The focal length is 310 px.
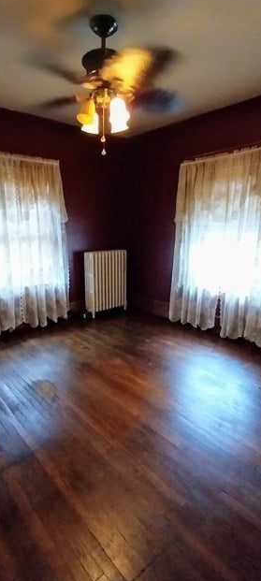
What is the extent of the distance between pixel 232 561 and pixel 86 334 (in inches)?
105

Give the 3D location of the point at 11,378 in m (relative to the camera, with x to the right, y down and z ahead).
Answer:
(-1.02, 0.76, 2.61)

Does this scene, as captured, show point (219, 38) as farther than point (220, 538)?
Yes

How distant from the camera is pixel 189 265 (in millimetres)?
3770

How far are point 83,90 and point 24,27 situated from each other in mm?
957

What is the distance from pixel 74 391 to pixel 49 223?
2114 millimetres

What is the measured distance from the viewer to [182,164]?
3.72m

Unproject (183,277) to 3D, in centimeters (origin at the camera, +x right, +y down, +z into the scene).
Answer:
(65, -16, 384)

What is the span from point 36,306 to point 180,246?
189 centimetres

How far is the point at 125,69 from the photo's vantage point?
7.48ft

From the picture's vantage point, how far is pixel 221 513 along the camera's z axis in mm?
1411

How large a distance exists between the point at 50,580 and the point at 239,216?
3111mm

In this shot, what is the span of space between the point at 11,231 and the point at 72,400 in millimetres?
2048

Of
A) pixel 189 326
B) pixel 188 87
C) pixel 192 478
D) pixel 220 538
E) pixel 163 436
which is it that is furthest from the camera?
pixel 189 326

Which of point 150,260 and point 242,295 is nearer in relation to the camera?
point 242,295

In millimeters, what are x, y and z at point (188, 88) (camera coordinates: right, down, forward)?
(507, -1771, 2796)

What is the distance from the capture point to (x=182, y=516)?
1.39 metres

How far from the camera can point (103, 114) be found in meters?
2.20

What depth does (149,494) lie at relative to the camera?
1.50 meters

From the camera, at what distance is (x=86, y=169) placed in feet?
13.5

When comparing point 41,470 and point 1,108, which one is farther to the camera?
point 1,108

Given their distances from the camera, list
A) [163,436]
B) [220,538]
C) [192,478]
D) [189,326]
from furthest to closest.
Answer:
1. [189,326]
2. [163,436]
3. [192,478]
4. [220,538]

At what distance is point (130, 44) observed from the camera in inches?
83.4
